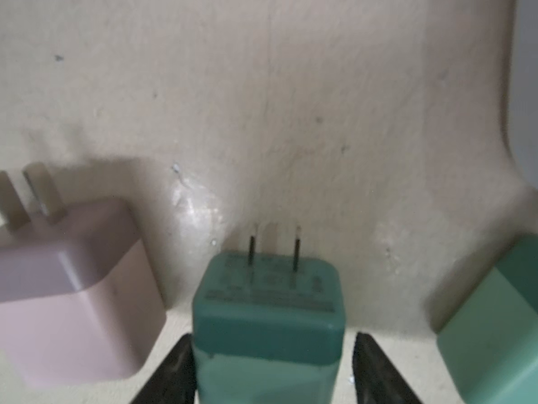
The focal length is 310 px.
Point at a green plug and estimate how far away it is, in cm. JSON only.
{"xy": [266, 290], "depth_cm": 8.5}
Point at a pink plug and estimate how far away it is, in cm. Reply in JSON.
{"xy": [58, 290], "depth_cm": 7.7}
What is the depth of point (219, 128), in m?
0.09
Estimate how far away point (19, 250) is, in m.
0.08
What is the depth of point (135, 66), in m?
0.08
